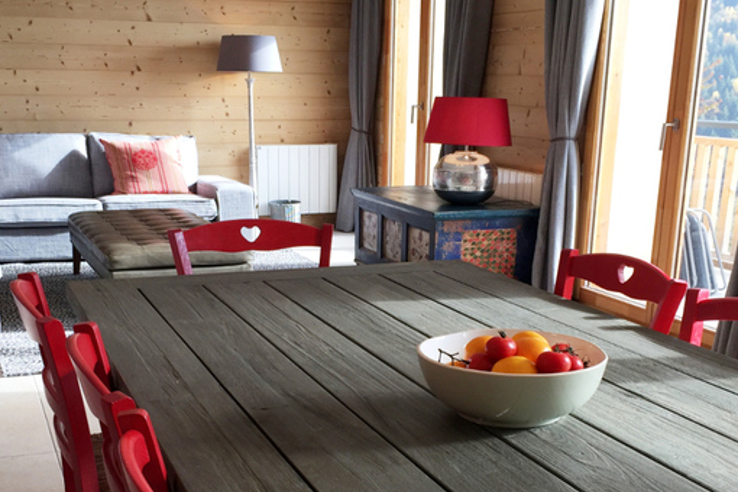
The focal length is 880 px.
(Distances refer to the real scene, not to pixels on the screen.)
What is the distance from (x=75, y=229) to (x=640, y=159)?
317 cm

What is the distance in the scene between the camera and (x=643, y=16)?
4.34 meters

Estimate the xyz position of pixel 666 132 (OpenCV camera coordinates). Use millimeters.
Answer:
(1336, -509, 4006)

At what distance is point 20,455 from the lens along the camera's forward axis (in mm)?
2946

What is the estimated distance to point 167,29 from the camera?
6796mm

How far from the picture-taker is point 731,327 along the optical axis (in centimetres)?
330

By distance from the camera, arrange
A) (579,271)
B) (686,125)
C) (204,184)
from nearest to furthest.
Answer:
(579,271) → (686,125) → (204,184)

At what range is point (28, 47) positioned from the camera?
6.45 m

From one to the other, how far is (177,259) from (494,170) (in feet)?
7.93

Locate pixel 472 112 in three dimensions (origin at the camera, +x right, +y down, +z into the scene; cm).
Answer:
(52, -67, 446)

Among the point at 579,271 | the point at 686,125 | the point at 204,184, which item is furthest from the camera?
the point at 204,184

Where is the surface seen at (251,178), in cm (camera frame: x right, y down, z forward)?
(-93, -53, 697)

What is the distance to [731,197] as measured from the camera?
389cm

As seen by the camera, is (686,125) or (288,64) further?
(288,64)

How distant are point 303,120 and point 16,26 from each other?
2.29 metres

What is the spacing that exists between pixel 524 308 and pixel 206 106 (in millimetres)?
5353

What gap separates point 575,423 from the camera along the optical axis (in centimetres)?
137

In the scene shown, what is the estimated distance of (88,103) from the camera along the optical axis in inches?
263

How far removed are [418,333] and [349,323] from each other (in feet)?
0.55

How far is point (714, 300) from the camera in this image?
1.89 m

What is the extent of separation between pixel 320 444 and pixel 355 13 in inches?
247

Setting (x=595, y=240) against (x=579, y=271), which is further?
(x=595, y=240)
